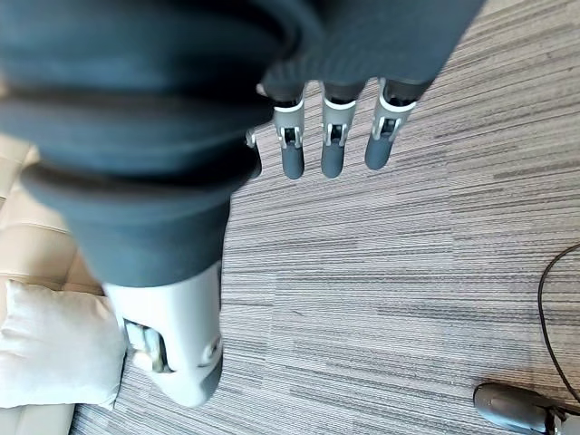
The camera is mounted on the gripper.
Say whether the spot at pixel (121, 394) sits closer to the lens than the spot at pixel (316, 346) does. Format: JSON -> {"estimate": false}
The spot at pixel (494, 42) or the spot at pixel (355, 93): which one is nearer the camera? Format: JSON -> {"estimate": "spot at pixel (355, 93)"}
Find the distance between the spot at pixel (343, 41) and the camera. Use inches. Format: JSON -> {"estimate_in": 2.4}
